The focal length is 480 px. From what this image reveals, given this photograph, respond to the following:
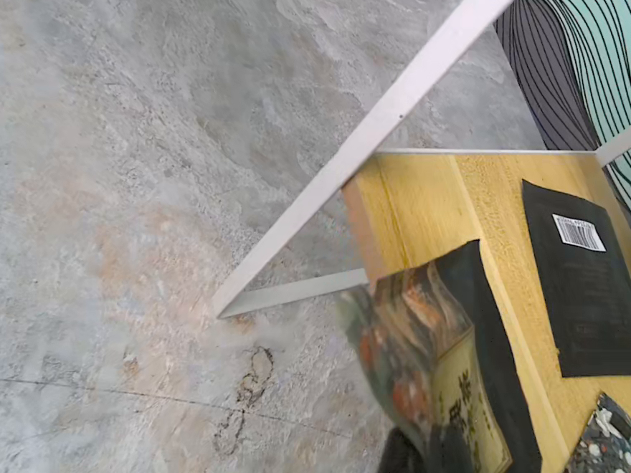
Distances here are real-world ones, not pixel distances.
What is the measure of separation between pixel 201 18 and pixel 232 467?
0.287 metres

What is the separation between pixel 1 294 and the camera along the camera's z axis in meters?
0.271

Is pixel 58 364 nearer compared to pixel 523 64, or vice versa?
pixel 58 364

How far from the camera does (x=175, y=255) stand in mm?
311

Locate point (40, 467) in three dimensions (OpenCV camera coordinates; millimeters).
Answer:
(-115, 92, 255)

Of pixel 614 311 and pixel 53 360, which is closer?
pixel 614 311

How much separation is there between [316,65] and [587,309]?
11.71 inches

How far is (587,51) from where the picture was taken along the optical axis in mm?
535

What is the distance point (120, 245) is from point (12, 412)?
84 millimetres

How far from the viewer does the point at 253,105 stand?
37.2cm

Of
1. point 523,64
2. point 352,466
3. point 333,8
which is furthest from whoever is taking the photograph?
point 523,64

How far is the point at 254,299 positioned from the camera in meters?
0.322

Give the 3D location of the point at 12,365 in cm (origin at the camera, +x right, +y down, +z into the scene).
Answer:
(-13.3, 5.2, 26.3)

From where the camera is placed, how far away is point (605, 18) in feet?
1.681

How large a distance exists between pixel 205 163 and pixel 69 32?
0.362 feet

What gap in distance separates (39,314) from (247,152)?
5.85 inches

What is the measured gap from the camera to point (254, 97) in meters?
0.375

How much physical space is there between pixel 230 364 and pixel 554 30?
21.78 inches

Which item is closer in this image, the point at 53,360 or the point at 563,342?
the point at 563,342

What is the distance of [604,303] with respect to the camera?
0.218m

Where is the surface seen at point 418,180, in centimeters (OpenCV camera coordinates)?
(4.2, -2.1, 18.8)

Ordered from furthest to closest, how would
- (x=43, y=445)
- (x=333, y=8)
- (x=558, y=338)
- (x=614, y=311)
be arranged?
(x=333, y=8) > (x=43, y=445) > (x=614, y=311) > (x=558, y=338)

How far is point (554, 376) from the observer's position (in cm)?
18.6
